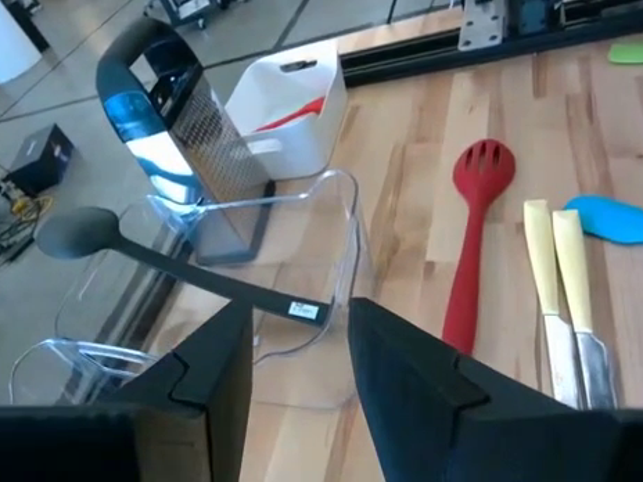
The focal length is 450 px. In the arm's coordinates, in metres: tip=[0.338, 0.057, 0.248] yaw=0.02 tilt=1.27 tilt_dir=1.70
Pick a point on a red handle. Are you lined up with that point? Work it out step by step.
Red handle: pixel (460, 317)
Going straight down, the gripper lands: below the picture
Error right in the picture ≈ 0.069 m
Error up in the picture ≈ 0.157 m
Picture right, in the arm's axes = (cos(yaw), sin(yaw)) = (cos(0.02), sin(0.02)) = (1.000, 0.020)
Picture up, in the arm's axes = (-sin(yaw), cos(yaw)) = (-0.020, 1.000)
Move = error right × picture right + error up × picture up = 0.069 × (1.000, 0.020) + 0.157 × (-0.020, 1.000) = (0.066, 0.158) m
New position = tip + move = (0.338, 0.057) + (0.066, 0.158) = (0.404, 0.215) m
Length of the move = √(0.066² + 0.158²) = 0.171 m
Lined up (within 0.02 m)? 0.171 ≥ 0.02, so no
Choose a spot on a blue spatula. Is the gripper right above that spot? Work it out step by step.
Blue spatula: pixel (614, 220)
Going straight down, the gripper lands: below the picture
Error right in the picture ≈ 0.204 m
Error up in the picture ≈ 0.205 m
Picture right, in the arm's axes = (cos(yaw), sin(yaw)) = (cos(0.02), sin(0.02)) = (1.000, 0.020)
Picture up, in the arm's axes = (-sin(yaw), cos(yaw)) = (-0.020, 1.000)
Move = error right × picture right + error up × picture up = 0.204 × (1.000, 0.020) + 0.205 × (-0.020, 1.000) = (0.200, 0.209) m
New position = tip + move = (0.338, 0.057) + (0.200, 0.209) = (0.538, 0.266) m
Length of the move = √(0.200² + 0.209²) = 0.289 m
Lined up (within 0.02 m)? 0.289 ≥ 0.02, so no
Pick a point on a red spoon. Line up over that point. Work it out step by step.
Red spoon: pixel (485, 164)
Going straight down, the gripper lands: below the picture
Error right in the picture ≈ 0.148 m
Error up in the picture ≈ 0.311 m
Picture right, in the arm's axes = (cos(yaw), sin(yaw)) = (cos(0.02), sin(0.02)) = (1.000, 0.020)
Picture up, in the arm's axes = (-sin(yaw), cos(yaw)) = (-0.020, 1.000)
Move = error right × picture right + error up × picture up = 0.148 × (1.000, 0.020) + 0.311 × (-0.020, 1.000) = (0.142, 0.314) m
New position = tip + move = (0.338, 0.057) + (0.142, 0.314) = (0.480, 0.371) m
Length of the move = √(0.142² + 0.314²) = 0.345 m
Lined up before the move (within 0.02 m)? 0.345 ≥ 0.02, so no
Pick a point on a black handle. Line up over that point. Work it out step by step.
Black handle: pixel (294, 308)
Going straight down, the gripper lands: below the picture
Error right in the picture ≈ -0.057 m
Error up in the picture ≈ 0.195 m
Picture right, in the arm's axes = (cos(yaw), sin(yaw)) = (cos(0.02), sin(0.02)) = (1.000, 0.020)
Picture up, in the arm's axes = (-sin(yaw), cos(yaw)) = (-0.020, 1.000)
Move = error right × picture right + error up × picture up = -0.057 × (1.000, 0.020) + 0.195 × (-0.020, 1.000) = (-0.061, 0.194) m
New position = tip + move = (0.338, 0.057) + (-0.061, 0.194) = (0.277, 0.251) m
Length of the move = √((-0.061)² + 0.194²) = 0.203 m
Lined up before the move (within 0.02 m)? 0.203 ≥ 0.02, so no
